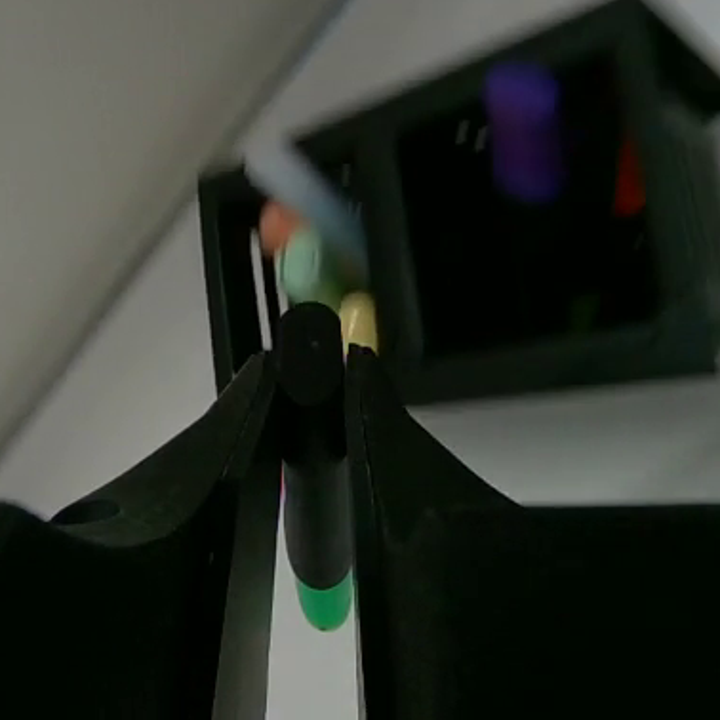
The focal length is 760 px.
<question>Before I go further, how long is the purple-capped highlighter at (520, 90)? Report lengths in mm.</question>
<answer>41 mm.</answer>
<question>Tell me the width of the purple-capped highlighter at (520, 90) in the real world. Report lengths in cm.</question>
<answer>2.1 cm.</answer>
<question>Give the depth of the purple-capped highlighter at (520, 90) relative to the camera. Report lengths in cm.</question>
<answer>21.6 cm.</answer>
